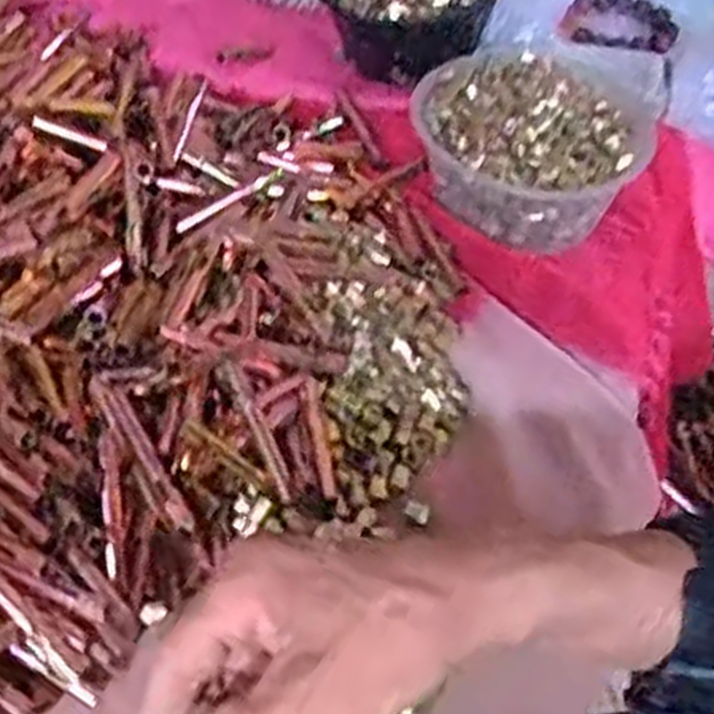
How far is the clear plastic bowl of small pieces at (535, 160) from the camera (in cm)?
75.8
